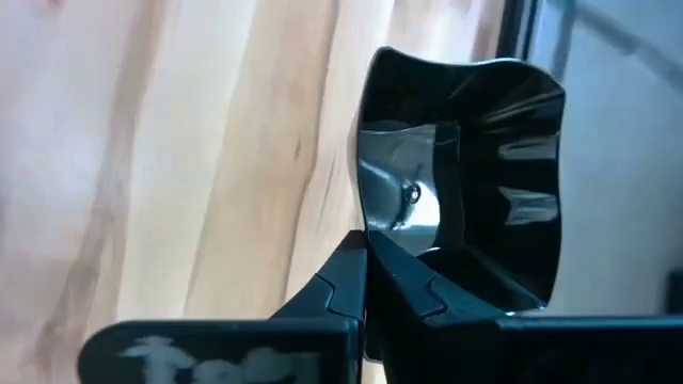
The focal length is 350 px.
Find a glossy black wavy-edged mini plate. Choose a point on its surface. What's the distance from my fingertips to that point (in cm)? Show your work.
Where the fingertips would meet: at (373, 249), depth ~ 10.9 cm
Glossy black wavy-edged mini plate: at (459, 122), depth ~ 14.3 cm
Forward = object depth - fingertip depth = 14.3 - 10.9 = 3.4 cm
Right of the fingertips ~ 3.9 cm
Down from the fingertips ~ -4.7 cm
Distance = sqrt(forward**2 + right**2 + down**2) = sqrt(3.4**2 + 3.9**2 + (-4.7)**2) = 7.0 cm
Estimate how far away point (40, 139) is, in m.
0.168
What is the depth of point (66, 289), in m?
0.173
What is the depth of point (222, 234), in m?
0.201
